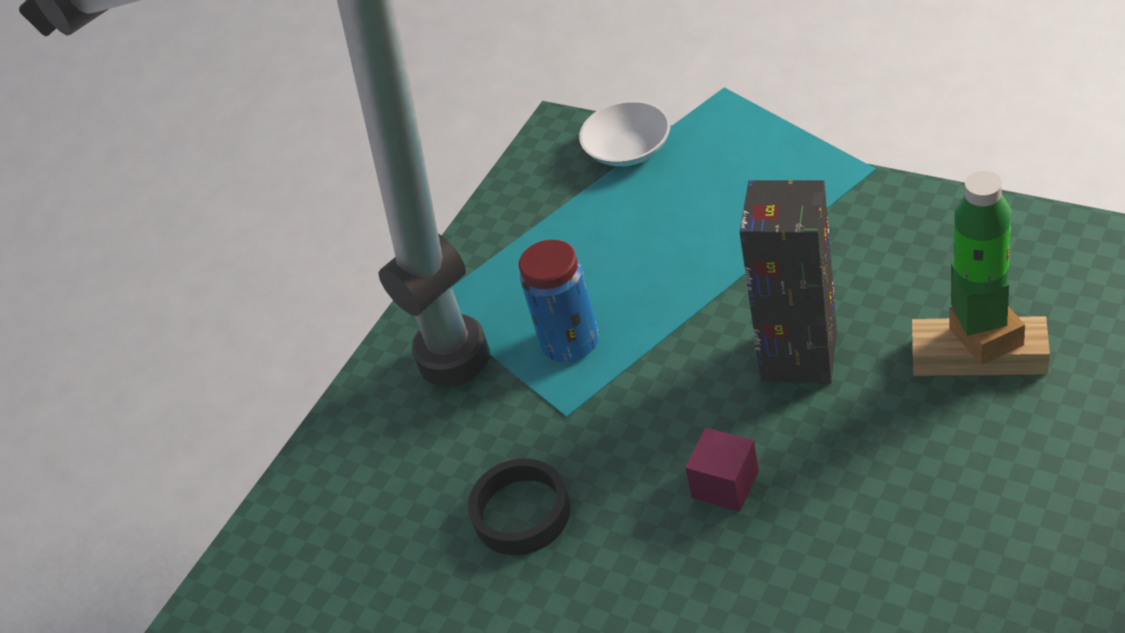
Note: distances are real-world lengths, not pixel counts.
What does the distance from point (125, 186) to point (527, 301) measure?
5.438 feet

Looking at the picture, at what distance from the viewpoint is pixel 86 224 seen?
2804mm

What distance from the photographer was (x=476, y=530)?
1354 mm

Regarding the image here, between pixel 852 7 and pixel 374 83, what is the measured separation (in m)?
1.815

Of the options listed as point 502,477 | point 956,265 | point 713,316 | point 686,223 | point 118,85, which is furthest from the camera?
point 118,85

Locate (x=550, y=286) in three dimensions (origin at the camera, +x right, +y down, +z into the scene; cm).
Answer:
(-1.1, -2.9, 140.8)

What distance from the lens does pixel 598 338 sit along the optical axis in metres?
1.496

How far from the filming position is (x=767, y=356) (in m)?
1.400

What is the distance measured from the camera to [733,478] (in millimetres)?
1300

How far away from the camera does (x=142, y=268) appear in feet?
8.809

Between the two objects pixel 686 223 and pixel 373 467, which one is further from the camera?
pixel 686 223

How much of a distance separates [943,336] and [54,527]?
4.962ft

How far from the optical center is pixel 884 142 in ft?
8.312

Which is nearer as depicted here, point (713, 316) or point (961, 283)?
point (961, 283)

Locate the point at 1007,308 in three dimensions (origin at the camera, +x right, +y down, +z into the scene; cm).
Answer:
(40.4, -0.8, 132.5)

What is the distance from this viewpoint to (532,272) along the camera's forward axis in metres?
1.412

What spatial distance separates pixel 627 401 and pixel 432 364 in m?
0.201
